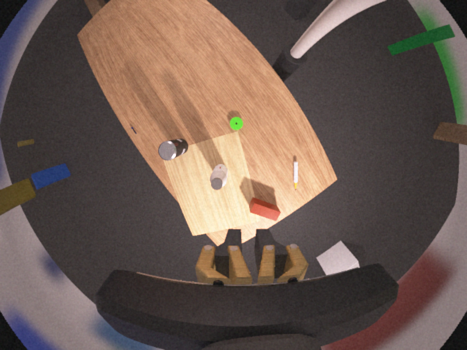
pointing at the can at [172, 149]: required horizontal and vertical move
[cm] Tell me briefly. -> It needs 17.4cm left and 4.2cm up.
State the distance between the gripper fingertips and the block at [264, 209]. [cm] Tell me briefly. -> 44.0cm, roughly.
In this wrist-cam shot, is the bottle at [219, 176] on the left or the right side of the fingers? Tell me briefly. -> I'd say left.
